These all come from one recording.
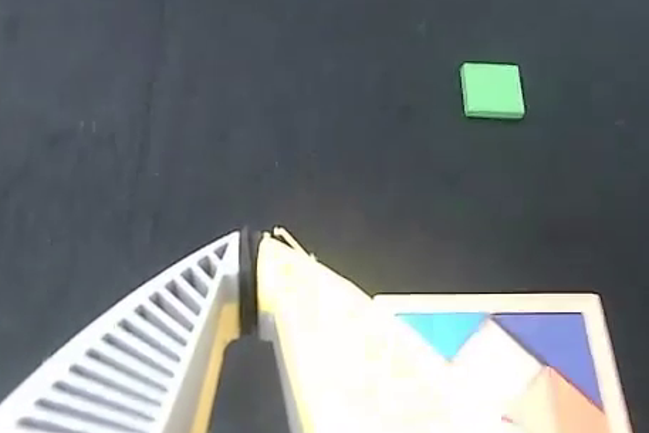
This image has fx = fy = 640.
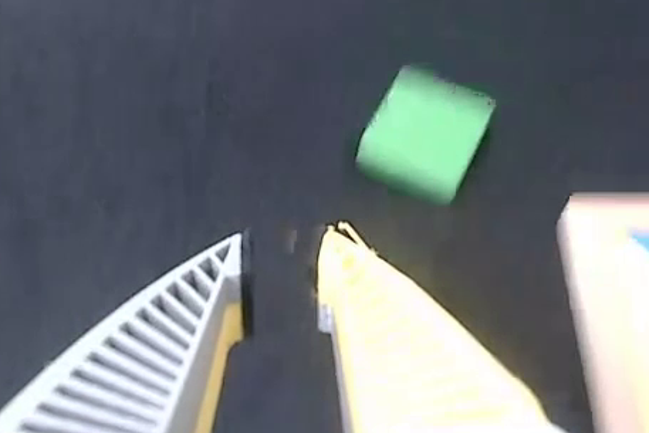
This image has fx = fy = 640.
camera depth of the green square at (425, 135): 21.6 cm
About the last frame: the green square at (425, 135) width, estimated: 3.6 cm
